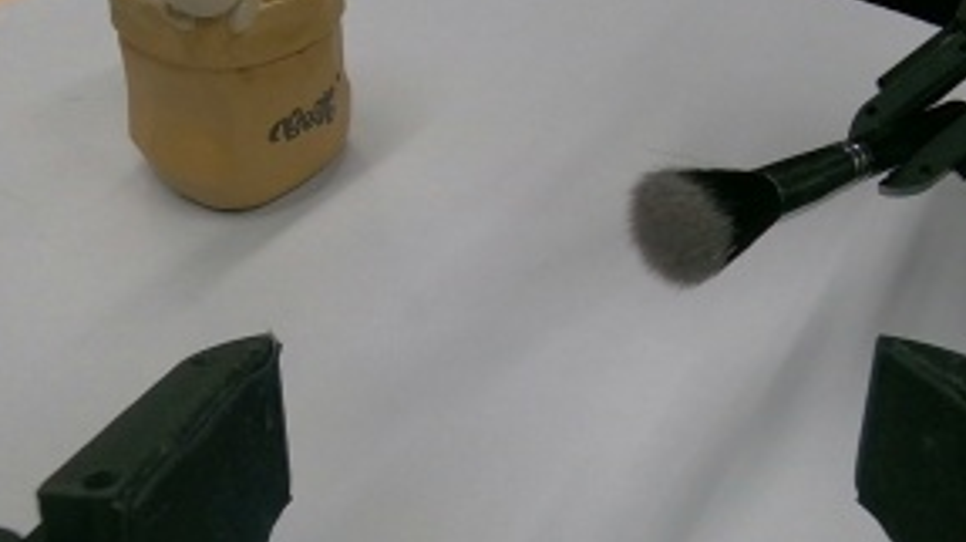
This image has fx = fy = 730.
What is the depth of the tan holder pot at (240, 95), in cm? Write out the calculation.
Physical size ≈ 7.5 cm
Edges: (129, 86), (342, 53)
Apparent size = sqrt((342 - 129)^2 + (86 - 53)^2) = 216 px
Distance = focal length * physical size / apparent size = 730 * 7.5 / 216 = 25.3 cm
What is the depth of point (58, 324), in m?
0.24
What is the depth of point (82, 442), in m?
0.22
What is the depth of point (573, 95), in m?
0.36
